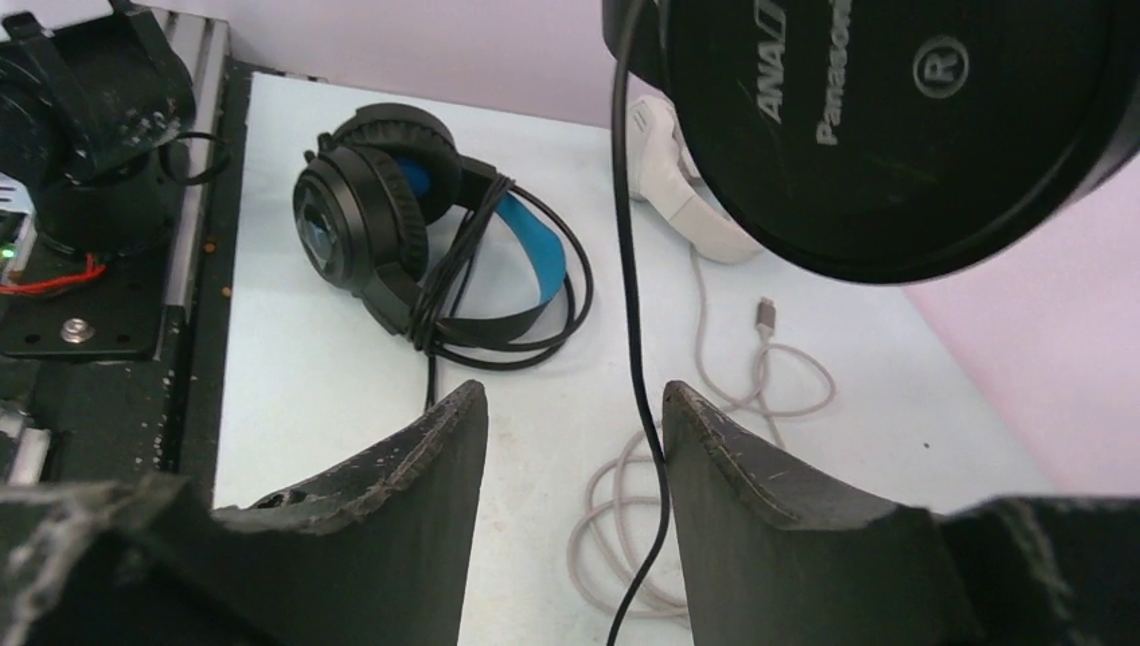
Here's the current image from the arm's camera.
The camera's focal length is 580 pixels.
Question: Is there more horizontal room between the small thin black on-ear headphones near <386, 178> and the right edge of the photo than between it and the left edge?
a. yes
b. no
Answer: a. yes

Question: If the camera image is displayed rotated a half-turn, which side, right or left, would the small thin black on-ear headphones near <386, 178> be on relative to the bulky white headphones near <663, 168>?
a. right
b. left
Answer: a. right

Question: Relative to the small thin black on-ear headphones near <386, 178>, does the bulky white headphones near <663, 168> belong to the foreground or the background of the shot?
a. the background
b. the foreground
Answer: a. the background

